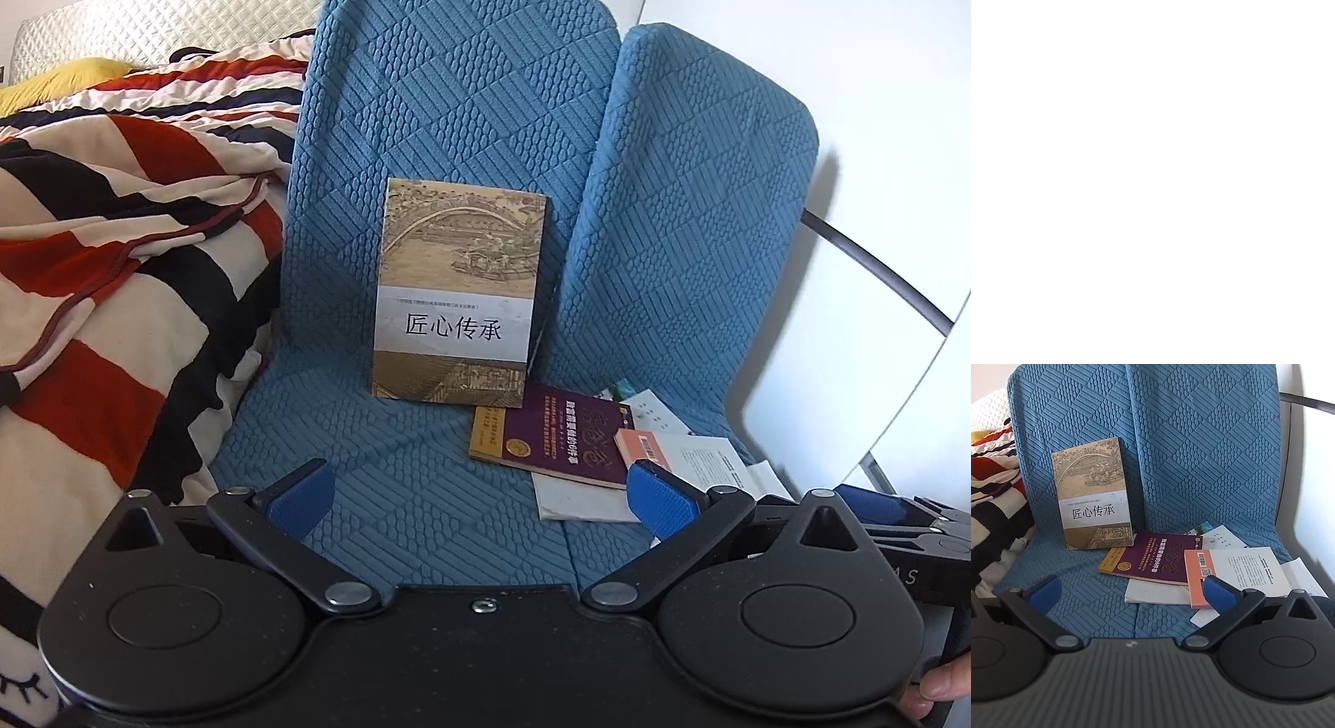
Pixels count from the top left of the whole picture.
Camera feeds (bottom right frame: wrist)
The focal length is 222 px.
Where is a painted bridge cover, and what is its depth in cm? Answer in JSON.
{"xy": [1096, 495], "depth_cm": 52.3}
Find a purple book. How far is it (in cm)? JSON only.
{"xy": [1156, 559], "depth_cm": 48.2}
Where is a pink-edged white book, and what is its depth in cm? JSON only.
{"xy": [1234, 575], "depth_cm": 40.6}
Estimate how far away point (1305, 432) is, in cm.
40.5
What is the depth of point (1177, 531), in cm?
57.8
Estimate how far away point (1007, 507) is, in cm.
55.2
